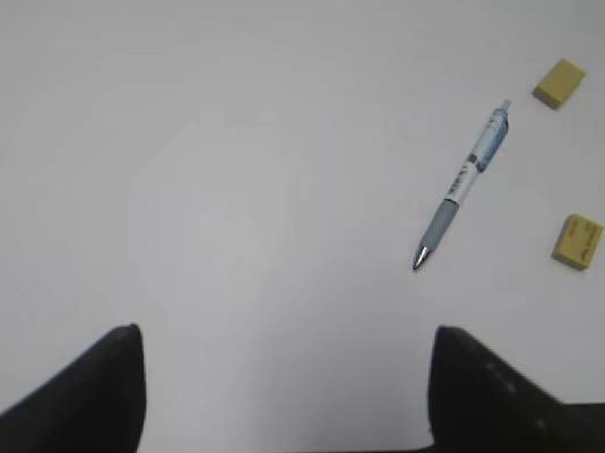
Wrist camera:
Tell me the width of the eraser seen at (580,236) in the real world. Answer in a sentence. Edge to edge, the eraser seen at (580,236) spans 23mm.
